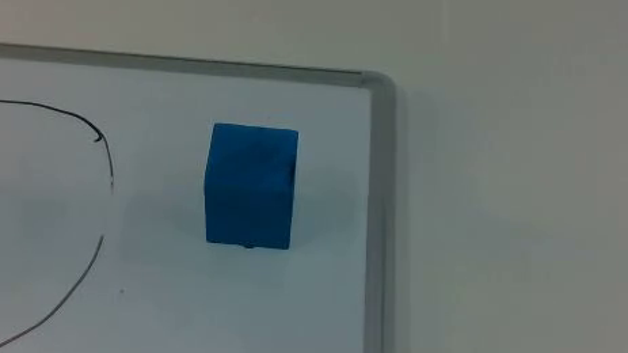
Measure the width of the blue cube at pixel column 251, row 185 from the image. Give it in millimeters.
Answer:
approx. 49 mm
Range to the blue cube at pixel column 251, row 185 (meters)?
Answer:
approx. 0.441 m
